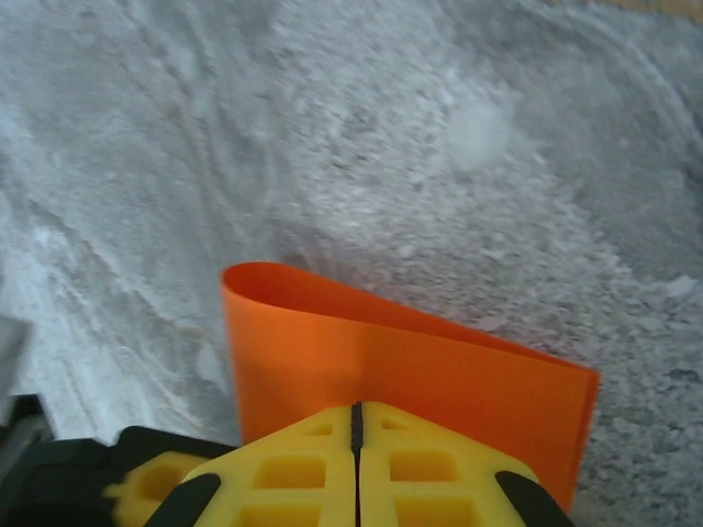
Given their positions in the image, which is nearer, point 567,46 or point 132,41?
point 567,46

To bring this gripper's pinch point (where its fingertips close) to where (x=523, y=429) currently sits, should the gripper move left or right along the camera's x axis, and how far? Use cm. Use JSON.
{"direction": "right", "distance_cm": 2.9}

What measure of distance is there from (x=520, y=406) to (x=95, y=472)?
0.10 meters

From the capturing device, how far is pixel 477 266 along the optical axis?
0.08 meters

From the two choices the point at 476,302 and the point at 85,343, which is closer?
the point at 476,302

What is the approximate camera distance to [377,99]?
9.0cm

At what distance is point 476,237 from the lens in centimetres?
8.0

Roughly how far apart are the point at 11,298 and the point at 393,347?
489 millimetres

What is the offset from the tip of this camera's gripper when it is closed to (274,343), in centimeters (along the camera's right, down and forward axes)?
(-2.0, -1.6, 1.2)

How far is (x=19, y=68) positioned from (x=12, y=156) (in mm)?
82

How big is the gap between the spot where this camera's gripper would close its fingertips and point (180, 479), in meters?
0.06

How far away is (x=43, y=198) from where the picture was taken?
0.28 metres

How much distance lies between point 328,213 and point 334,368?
0.121 ft

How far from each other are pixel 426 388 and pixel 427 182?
0.04 meters

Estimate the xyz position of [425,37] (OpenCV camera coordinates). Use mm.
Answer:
(14, -43, 81)

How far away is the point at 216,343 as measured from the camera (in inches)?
6.05

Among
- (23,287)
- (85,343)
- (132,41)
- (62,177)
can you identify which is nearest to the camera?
(132,41)

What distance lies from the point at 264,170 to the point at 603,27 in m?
0.09

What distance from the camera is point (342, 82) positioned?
0.10m

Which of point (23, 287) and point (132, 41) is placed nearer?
point (132, 41)

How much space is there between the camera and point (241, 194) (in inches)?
5.09

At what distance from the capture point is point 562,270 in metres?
0.07

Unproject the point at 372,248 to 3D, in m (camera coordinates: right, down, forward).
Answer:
(0.005, -0.003, 0.098)

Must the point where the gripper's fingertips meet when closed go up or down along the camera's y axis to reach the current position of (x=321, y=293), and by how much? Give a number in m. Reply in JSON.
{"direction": "up", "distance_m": 0.028}

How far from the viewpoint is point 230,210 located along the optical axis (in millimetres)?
134

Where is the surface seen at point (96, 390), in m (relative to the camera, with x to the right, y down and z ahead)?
(-0.163, 0.080, 0.270)

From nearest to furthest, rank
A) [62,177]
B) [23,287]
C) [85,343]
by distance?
1. [62,177]
2. [85,343]
3. [23,287]
